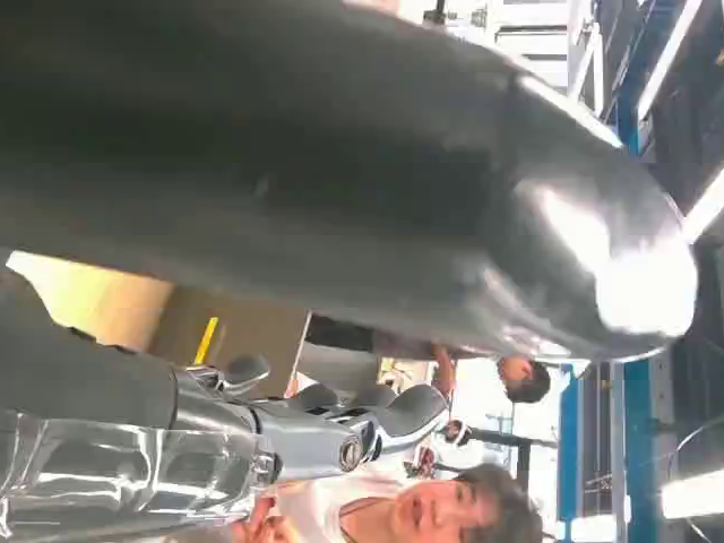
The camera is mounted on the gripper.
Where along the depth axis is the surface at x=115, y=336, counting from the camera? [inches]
23.6
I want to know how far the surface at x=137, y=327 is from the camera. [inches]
25.2
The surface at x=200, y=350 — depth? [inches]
24.4
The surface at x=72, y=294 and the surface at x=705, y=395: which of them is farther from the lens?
surface at x=705, y=395
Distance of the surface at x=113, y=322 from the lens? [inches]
23.3
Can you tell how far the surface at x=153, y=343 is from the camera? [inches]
26.1
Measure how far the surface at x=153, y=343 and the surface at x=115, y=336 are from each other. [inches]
2.7
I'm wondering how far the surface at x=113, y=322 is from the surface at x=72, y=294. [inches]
3.4
